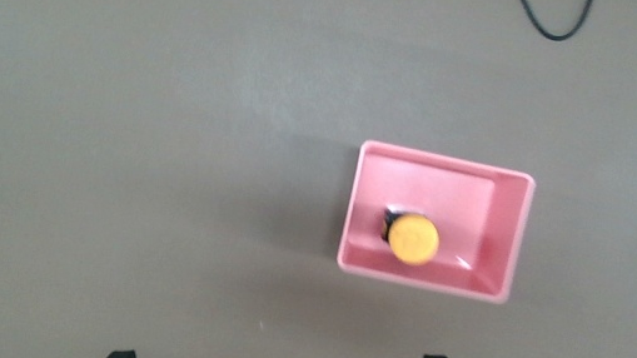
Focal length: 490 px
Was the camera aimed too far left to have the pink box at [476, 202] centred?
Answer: Yes.
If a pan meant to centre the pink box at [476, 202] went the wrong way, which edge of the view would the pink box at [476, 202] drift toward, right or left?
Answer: Right.
